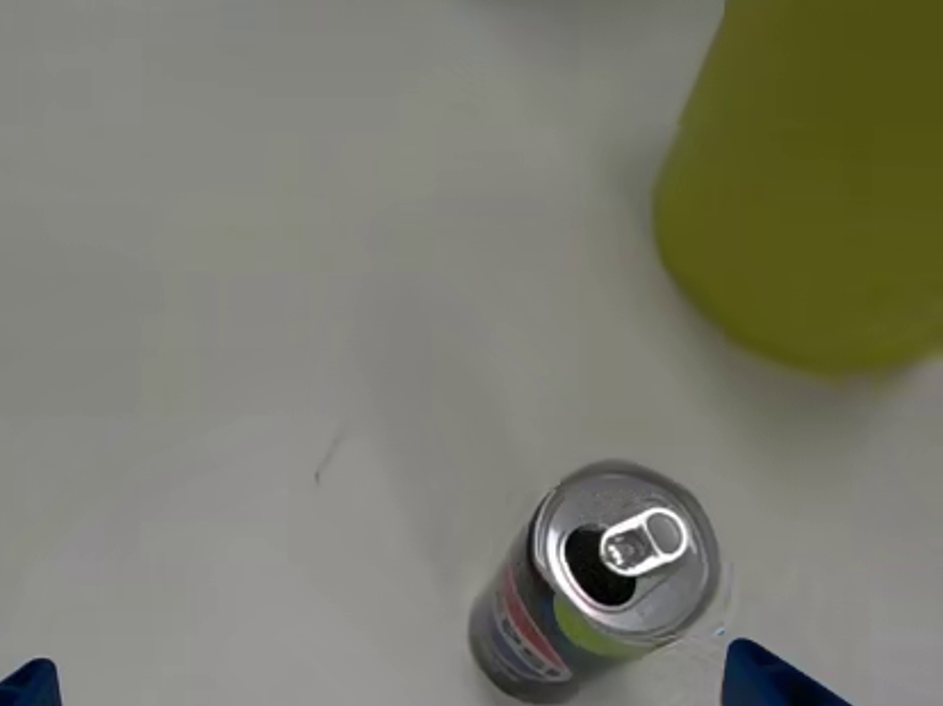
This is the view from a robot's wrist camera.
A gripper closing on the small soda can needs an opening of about 4.7 centimeters.
